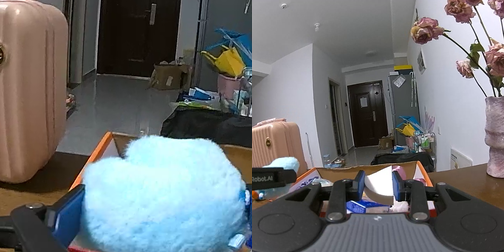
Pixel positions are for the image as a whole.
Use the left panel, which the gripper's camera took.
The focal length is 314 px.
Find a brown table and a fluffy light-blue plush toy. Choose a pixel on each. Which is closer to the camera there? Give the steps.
Brown table: at (8, 193), depth ~ 36.0 cm
Fluffy light-blue plush toy: at (165, 206), depth ~ 12.0 cm
Depths: 12.0 < 36.0
Closer to the camera: fluffy light-blue plush toy
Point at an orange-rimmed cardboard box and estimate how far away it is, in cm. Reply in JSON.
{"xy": [101, 147], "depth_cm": 36.1}
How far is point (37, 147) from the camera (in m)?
0.369
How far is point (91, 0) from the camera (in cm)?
399.9
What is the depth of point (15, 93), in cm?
32.5
